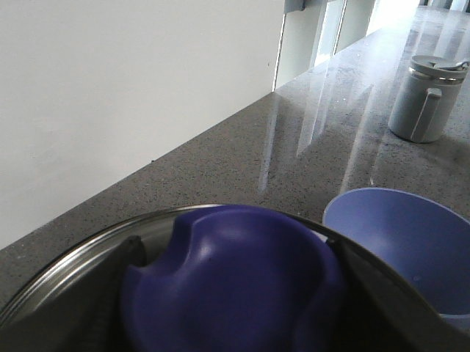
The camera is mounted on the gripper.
Before grasping the light blue bowl located at <416, 235>, should you move the gripper right?
A. No
B. Yes
Answer: B
How far in the gripper's pointing direction does the light blue bowl located at <416, 235> lie beyond the fingertips?
A. 0.335 metres
B. 0.225 metres
Answer: B
